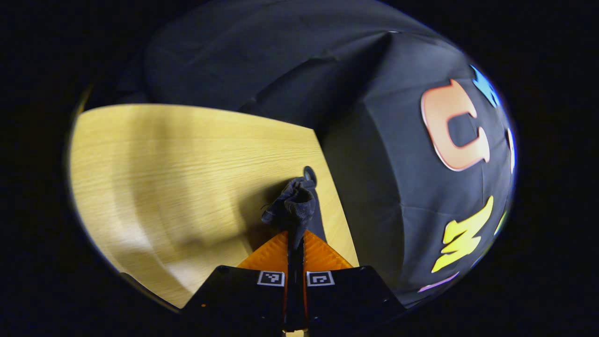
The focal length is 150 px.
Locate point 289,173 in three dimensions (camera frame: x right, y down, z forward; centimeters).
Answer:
(-1.9, 0.7, 28.4)

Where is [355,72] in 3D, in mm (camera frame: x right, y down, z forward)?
(170, -335, 336)

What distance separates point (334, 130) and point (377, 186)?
0.226m

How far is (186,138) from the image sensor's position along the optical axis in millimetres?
134

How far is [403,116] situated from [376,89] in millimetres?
112

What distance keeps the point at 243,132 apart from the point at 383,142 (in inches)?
13.29

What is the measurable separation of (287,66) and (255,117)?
0.999ft

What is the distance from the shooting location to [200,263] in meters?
0.099

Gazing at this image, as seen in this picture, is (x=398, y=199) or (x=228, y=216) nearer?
(x=228, y=216)

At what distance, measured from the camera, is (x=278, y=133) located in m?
0.302

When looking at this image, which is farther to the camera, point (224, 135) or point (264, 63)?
point (264, 63)

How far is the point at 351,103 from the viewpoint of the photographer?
37.4 centimetres

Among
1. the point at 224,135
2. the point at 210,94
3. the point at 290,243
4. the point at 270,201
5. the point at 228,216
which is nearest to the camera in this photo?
the point at 290,243

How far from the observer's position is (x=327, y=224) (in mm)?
333

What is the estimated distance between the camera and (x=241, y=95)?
444mm

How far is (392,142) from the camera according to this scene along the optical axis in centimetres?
33.3

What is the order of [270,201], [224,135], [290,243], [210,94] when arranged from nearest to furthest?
1. [290,243]
2. [224,135]
3. [270,201]
4. [210,94]

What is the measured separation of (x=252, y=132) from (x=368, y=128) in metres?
0.302

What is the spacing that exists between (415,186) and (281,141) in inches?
14.79

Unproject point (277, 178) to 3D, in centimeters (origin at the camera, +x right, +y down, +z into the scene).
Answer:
(-3.6, 1.5, 25.0)

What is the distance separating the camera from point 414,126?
0.295m

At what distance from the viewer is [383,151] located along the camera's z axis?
35.0cm
